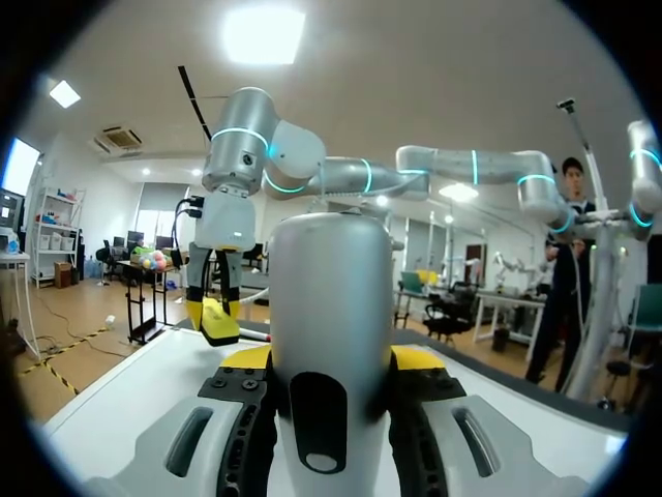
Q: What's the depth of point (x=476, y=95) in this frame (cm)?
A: 136.6 cm
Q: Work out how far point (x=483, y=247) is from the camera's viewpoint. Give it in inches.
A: 193.7 in
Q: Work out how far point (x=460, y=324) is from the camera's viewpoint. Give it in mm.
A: 2117 mm
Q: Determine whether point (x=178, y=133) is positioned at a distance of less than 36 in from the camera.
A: no
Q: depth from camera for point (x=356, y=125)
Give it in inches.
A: 93.9 in
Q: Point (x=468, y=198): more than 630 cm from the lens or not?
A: no
